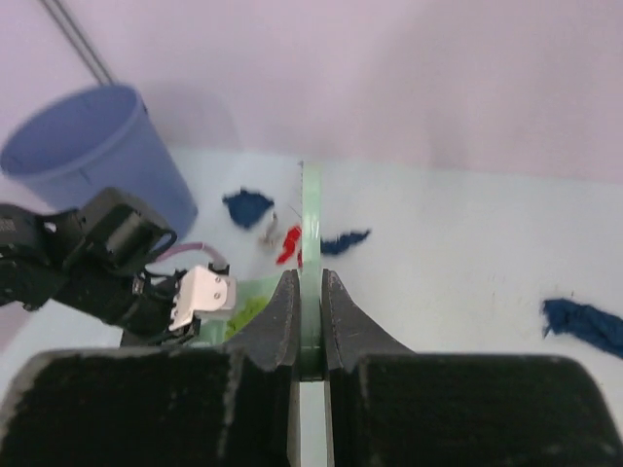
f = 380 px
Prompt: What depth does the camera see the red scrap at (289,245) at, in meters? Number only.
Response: 0.707

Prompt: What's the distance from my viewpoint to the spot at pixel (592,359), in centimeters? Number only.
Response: 48.7

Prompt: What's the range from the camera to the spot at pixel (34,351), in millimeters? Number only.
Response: 694

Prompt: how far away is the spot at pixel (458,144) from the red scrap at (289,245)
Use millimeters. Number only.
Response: 358

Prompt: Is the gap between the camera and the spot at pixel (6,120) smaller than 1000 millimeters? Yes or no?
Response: yes

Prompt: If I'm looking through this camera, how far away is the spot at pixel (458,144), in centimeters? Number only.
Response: 68.8

